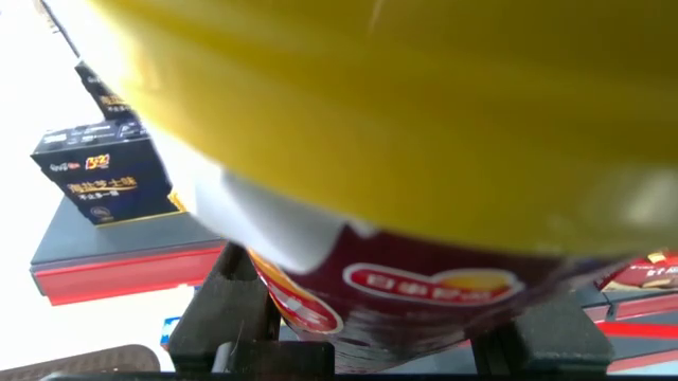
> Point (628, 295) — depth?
Around 691mm
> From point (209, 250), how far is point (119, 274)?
Around 94mm
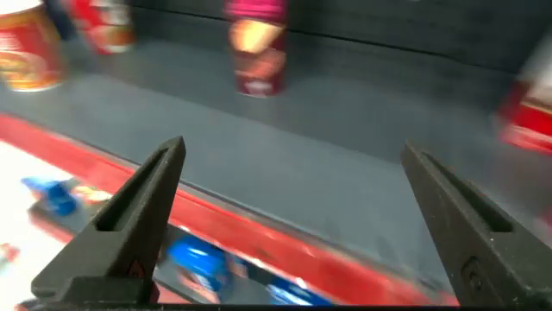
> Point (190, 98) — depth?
Around 376mm
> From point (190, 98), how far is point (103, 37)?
Around 245mm
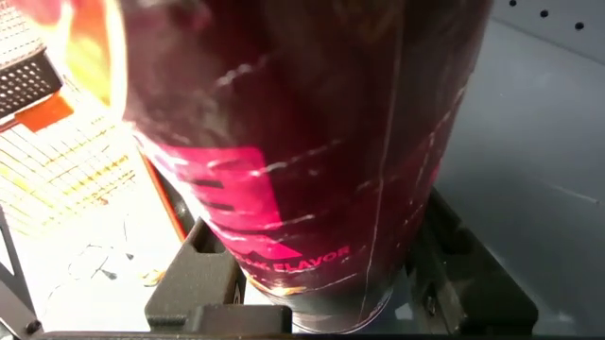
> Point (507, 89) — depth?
Around 231mm
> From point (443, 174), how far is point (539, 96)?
Around 103mm
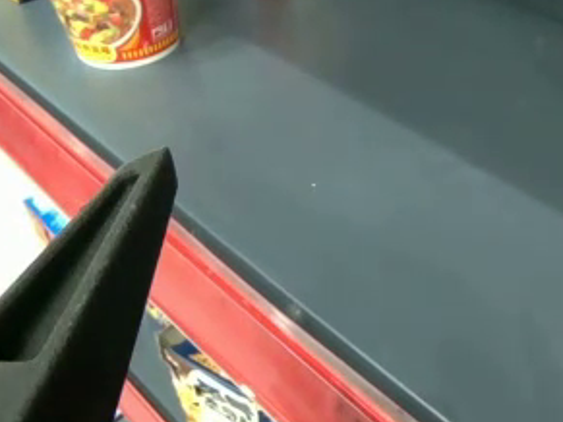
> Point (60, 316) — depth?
Around 89mm
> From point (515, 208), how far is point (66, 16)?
Around 273mm
